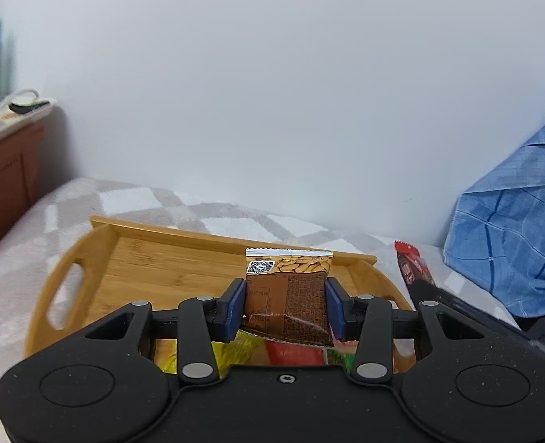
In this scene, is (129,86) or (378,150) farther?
(378,150)

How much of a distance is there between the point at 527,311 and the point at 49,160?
3.401 ft

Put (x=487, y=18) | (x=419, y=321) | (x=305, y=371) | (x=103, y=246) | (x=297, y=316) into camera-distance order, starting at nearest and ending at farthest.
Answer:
1. (x=305, y=371)
2. (x=419, y=321)
3. (x=297, y=316)
4. (x=103, y=246)
5. (x=487, y=18)

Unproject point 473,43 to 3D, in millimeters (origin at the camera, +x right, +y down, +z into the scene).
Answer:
(353, -315, 367)

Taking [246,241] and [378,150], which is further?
[378,150]

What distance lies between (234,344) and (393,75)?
44.6 centimetres

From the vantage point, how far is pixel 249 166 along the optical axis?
495 mm

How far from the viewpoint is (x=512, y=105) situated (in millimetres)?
424

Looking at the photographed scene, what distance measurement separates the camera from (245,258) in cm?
35.5

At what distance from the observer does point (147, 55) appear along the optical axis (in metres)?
0.382

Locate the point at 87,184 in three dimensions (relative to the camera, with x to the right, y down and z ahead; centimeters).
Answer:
(-32.0, -6.1, 44.1)

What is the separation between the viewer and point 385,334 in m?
0.076

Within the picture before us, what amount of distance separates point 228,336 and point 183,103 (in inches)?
16.48

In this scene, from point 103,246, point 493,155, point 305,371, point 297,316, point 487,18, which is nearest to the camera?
point 305,371

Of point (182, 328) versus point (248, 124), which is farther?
point (248, 124)

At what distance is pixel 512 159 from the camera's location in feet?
1.569

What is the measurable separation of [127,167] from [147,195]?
8.0 centimetres

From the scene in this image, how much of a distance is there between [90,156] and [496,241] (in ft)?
2.721

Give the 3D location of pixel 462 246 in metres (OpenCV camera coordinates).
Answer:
(0.394, 0.055, 0.527)

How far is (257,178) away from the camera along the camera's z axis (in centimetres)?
50.8

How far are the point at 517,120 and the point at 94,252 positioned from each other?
2.505 ft

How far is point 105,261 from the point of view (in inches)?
11.26

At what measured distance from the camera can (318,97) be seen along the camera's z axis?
435 mm
